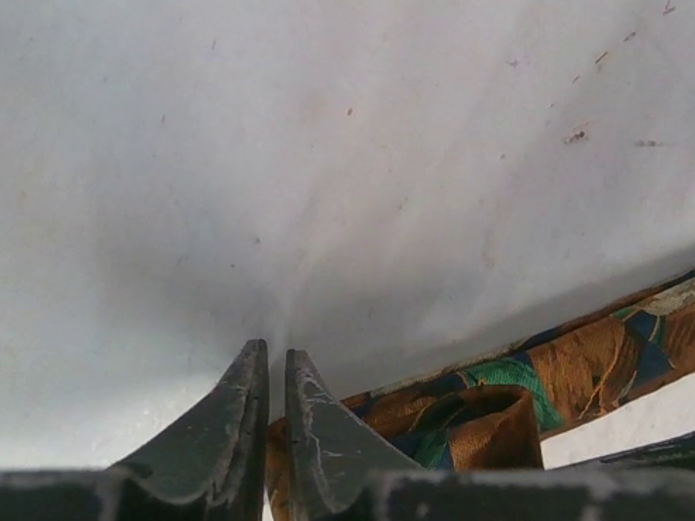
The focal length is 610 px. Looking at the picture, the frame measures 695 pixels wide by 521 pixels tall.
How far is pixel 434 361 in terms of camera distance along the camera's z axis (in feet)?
0.59

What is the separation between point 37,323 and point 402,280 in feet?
0.30

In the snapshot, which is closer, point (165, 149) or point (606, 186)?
point (165, 149)

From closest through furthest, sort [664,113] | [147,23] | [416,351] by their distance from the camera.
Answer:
[147,23], [416,351], [664,113]

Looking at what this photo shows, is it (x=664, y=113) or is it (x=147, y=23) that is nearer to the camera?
(x=147, y=23)

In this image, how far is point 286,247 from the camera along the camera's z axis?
14.7 centimetres

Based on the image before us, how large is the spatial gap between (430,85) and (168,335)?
8.9 centimetres

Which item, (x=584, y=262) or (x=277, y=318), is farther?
(x=584, y=262)

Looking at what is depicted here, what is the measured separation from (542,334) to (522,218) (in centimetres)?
4.0

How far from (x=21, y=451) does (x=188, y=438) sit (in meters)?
0.07

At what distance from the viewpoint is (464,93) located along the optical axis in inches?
6.32

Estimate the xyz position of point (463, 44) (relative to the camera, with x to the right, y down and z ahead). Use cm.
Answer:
(2.8, -5.3, 15.6)

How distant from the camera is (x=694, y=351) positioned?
8.61 inches

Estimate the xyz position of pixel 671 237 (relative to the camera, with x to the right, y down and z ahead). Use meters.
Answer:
(0.108, -0.007, 0.217)

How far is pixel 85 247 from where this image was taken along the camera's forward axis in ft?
0.41

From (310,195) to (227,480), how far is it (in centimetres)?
8.7

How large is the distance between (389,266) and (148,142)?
71mm

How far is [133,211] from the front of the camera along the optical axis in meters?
0.13

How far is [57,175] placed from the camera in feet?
0.39

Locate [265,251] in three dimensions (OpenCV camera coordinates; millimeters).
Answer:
(-20, -2, 145)

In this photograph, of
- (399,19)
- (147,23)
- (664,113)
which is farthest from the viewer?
(664,113)

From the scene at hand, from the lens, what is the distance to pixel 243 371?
120mm

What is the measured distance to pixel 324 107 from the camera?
143mm
